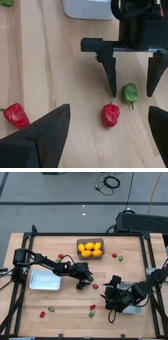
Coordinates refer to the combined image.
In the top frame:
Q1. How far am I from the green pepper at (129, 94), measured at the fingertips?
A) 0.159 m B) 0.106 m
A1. A

